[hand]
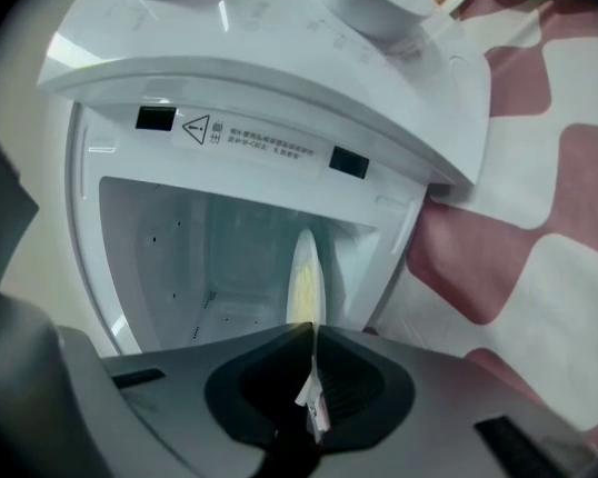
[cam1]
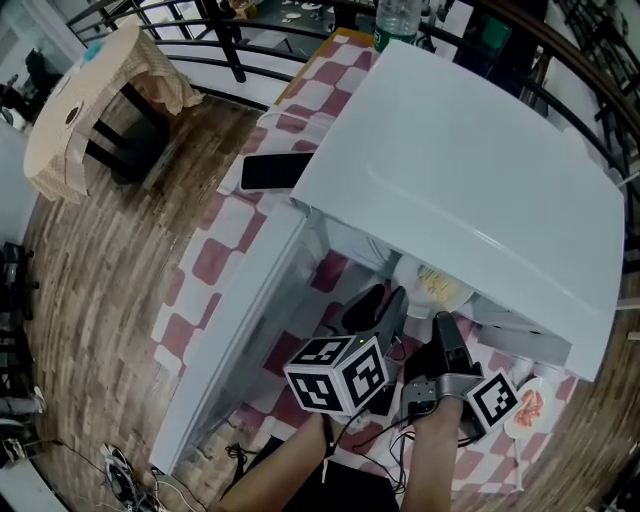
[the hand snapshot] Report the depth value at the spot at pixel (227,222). ~33.7 cm
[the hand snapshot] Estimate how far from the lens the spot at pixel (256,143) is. ~7.1 cm
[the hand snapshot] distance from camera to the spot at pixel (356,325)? ~13.3 cm
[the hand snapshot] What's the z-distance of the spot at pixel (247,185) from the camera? ~7.8 cm
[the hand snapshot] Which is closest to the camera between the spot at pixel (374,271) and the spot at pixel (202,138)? The spot at pixel (202,138)
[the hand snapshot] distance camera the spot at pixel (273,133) ~7.1 cm
